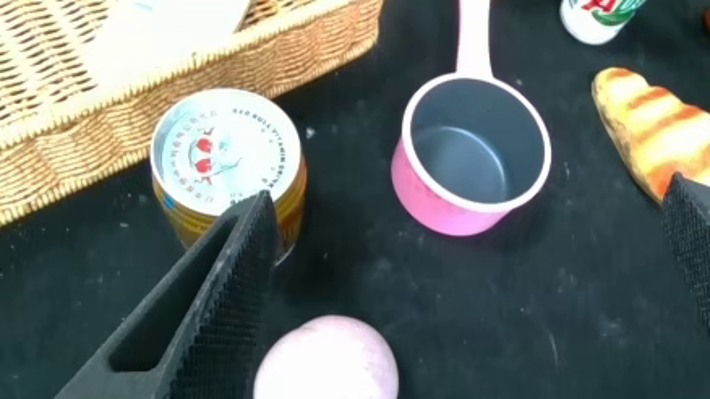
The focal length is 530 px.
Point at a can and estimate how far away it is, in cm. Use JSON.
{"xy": [227, 154], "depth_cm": 22.1}
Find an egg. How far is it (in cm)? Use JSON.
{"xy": [328, 372], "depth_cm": 23.7}
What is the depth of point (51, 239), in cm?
26.9
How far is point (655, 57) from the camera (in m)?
0.43
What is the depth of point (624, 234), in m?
0.36
